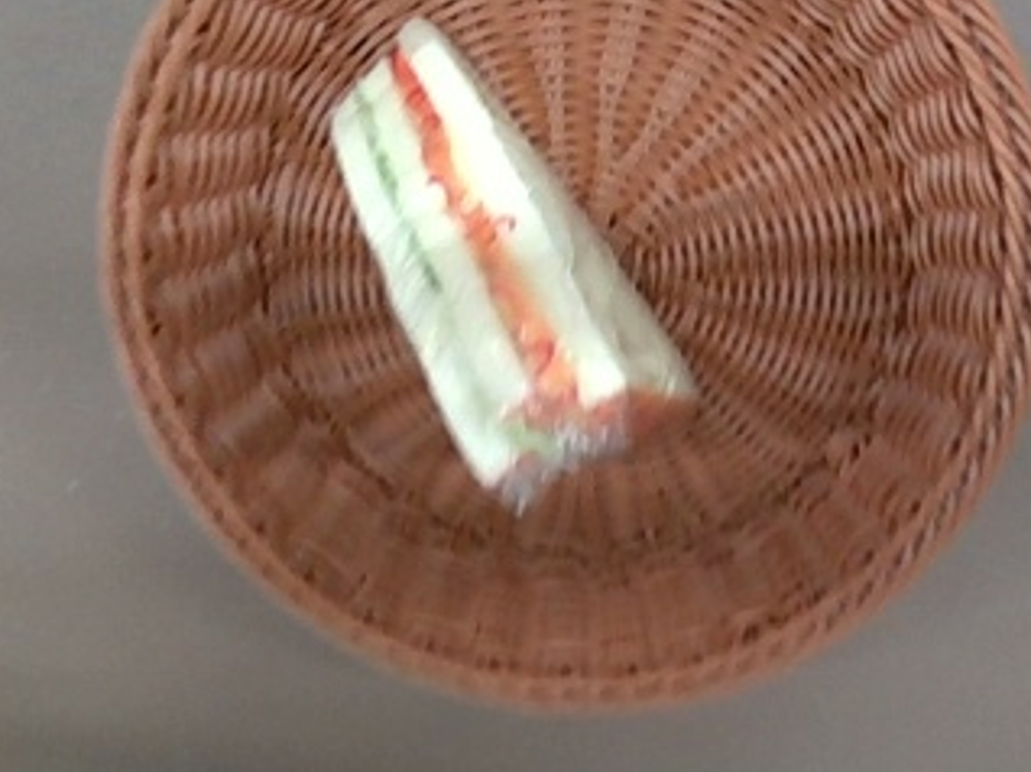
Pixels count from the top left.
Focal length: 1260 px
Give the pixel coordinates of the basket. (Use null if it's out of view.) (886, 471)
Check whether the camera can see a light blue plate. No
